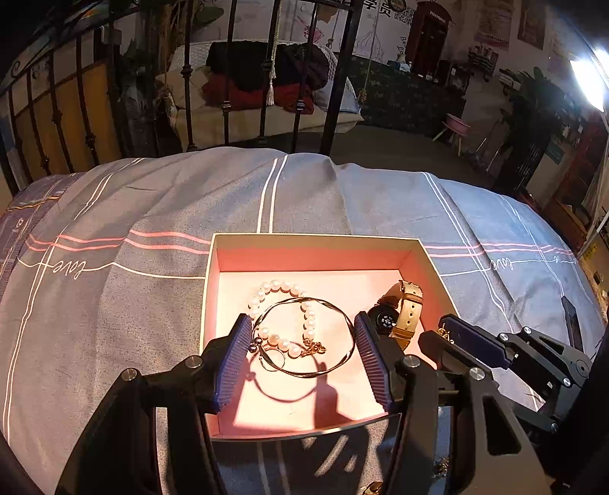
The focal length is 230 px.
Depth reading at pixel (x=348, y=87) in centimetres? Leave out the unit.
121.0
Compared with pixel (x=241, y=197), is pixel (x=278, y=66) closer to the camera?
no
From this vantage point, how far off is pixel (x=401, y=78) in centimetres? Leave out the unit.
170.4
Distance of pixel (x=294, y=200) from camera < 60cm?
yes
